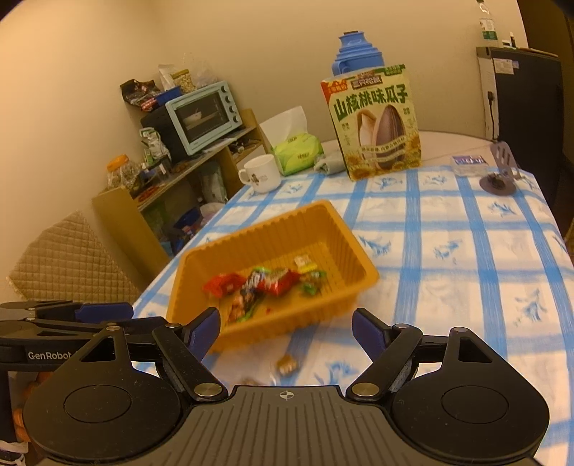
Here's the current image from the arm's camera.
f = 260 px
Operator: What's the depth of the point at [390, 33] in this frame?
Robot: approximately 81.1 centimetres
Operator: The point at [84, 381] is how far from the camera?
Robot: approximately 4.8 centimetres
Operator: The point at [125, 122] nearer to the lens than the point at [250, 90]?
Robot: yes
